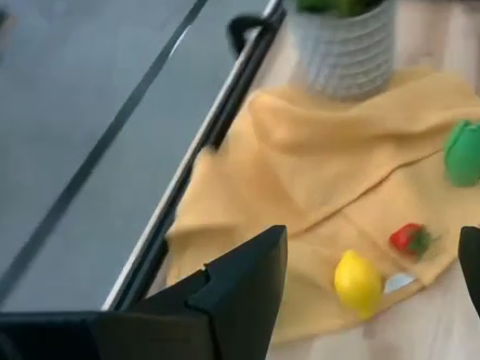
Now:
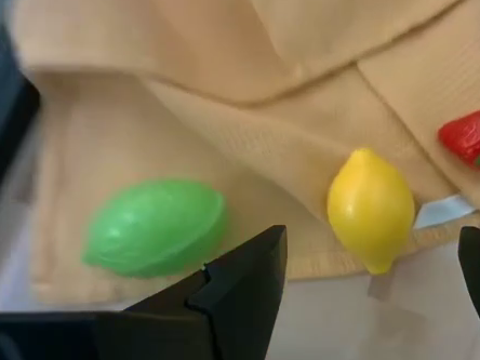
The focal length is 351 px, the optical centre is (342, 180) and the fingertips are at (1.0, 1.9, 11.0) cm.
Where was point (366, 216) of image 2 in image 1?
[355, 283]
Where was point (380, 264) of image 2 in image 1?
[366, 312]
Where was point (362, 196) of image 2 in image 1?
[351, 273]
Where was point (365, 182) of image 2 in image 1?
[352, 266]
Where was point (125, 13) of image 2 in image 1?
[229, 198]
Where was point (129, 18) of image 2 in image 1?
[231, 201]
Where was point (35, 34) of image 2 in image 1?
[189, 213]
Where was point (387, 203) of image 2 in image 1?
[364, 275]
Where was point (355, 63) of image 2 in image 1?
[340, 210]
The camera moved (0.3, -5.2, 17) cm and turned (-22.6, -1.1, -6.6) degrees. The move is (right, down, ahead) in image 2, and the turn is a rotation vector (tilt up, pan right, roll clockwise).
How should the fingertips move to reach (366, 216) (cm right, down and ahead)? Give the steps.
Match in image 1: (355, 283)
Lens distortion: small
With the camera's turn undone = (355, 283) rotated by (22.6, 1.1, 6.6) degrees = (358, 143)
Disparity in y = 143 - 216 = -73 px
Pixels from centre = 143 - 180 = -37 px
Depth = (focal length * move down - pixels from centre * move ahead) / disparity = (351 * (-5.2) - (-37) * 17) / (-73) = (-1825.2 - (-629)) / (-73) = -1196.2 / (-73) = 16.4 cm
Right of the camera = (x - centre x) * depth / focal length = (366 - 342) * 16.4 / 351 = 1.1 cm
Down from the camera = (y - centre y) * depth / focal length = (216 - 180) * 16.4 / 351 = 1.7 cm
From the fingertips = (right, down, depth) - fingertips = (1.1, 1.7, 16.4) - (1.0, 1.9, 11.0) = (0.1, -0.2, 5.4) cm
Between the fingers? no
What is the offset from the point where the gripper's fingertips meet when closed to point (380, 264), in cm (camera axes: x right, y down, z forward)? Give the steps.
Match in image 1: (366, 312)
Lens distortion: small
With the camera's turn undone = (366, 312) rotated by (22.6, 1.1, 6.6) degrees = (364, 170)
Disparity in y = 170 - 264 = -94 px
Pixels from centre = 170 - 180 = -10 px
Depth = (focal length * move down - pixels from centre * move ahead) / disparity = (351 * (-5.2) - (-10) * 17) / (-94) = (-1825.2 - (-170)) / (-94) = -1655.2 / (-94) = 17.6 cm
Right of the camera = (x - centre x) * depth / focal length = (380 - 342) * 17.6 / 351 = 1.9 cm
Down from the camera = (y - centre y) * depth / focal length = (264 - 180) * 17.6 / 351 = 4.2 cm
From the fingertips = (right, down, depth) - fingertips = (1.9, 4.2, 17.6) - (1.0, 1.9, 11.0) = (0.9, 2.3, 6.6) cm
Between the fingers? no
